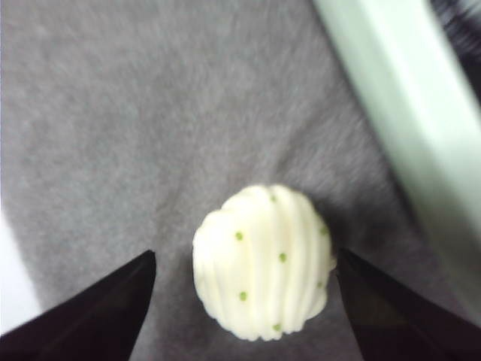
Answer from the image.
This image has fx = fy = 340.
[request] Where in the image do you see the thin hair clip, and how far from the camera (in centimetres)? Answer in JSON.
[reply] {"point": null, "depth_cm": null}
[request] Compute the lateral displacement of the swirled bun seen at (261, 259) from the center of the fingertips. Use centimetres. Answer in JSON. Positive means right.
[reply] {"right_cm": 0.4}
